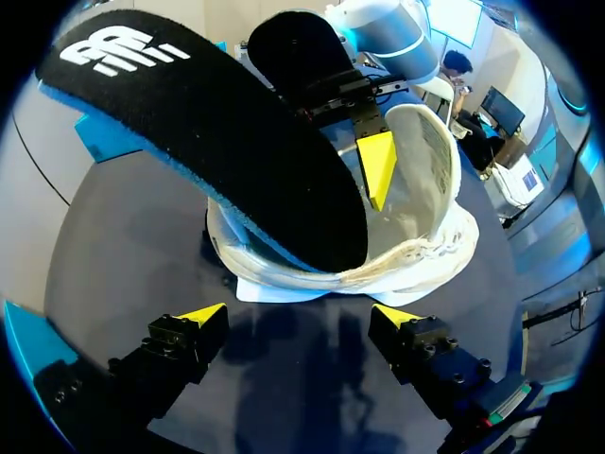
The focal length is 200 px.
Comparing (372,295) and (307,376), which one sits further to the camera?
(372,295)

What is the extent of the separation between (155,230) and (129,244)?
0.049 metres

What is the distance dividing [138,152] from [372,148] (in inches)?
17.26

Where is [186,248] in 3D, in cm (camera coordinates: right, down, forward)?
(-13.1, 1.9, 20.4)

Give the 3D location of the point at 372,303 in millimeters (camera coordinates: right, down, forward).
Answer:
(74, 73, 187)

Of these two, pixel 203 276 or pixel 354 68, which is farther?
pixel 203 276

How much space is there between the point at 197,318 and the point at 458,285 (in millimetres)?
283

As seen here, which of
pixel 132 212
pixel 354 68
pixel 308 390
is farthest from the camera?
pixel 132 212

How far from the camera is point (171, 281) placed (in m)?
0.184

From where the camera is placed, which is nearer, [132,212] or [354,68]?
[354,68]

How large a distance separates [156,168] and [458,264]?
44.5 centimetres

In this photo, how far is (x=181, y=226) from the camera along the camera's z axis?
0.711ft

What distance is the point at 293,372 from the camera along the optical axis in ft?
0.499

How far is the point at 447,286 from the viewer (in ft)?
0.641

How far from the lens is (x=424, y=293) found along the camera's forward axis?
0.578ft

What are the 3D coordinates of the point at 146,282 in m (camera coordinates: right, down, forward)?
(-0.181, 0.060, 0.179)

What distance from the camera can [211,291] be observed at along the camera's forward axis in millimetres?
184

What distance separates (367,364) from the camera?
15.6 centimetres

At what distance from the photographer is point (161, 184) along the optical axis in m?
0.248

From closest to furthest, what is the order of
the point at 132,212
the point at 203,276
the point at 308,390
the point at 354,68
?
the point at 354,68
the point at 308,390
the point at 203,276
the point at 132,212

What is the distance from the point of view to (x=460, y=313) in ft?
0.582

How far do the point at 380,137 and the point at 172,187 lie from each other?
275 millimetres

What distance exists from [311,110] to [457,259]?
189mm
